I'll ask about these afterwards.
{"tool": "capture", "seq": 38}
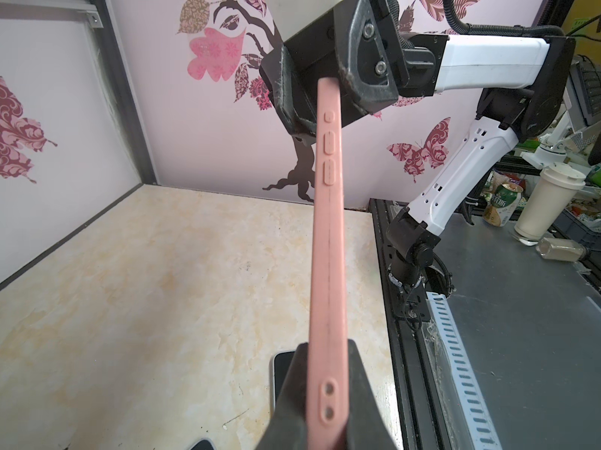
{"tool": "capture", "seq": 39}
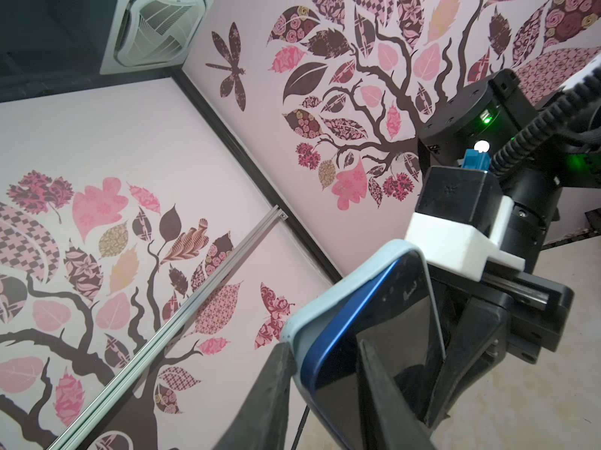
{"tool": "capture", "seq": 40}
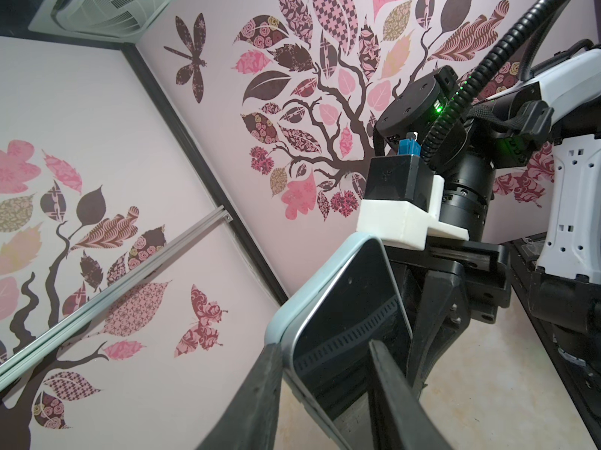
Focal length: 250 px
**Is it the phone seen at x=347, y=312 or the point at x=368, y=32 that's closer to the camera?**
phone seen at x=347, y=312

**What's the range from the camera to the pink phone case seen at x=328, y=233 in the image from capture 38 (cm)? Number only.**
7.9

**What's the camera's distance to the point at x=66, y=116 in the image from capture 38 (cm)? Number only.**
63.6

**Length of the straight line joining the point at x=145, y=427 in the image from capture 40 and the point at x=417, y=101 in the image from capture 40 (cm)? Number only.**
76.9

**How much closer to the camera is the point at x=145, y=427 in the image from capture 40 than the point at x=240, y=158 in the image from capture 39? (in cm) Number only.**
30.3

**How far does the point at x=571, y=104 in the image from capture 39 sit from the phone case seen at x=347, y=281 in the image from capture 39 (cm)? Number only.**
11.6

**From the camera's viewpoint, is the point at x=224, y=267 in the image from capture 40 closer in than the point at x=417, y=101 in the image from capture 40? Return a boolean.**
false

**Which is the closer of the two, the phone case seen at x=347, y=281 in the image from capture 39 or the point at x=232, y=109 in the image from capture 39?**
phone case seen at x=347, y=281 in the image from capture 39

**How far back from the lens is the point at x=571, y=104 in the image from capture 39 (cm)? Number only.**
9.3

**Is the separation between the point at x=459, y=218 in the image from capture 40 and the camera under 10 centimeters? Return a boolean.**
false

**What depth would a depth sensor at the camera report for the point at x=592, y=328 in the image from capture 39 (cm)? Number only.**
38.5

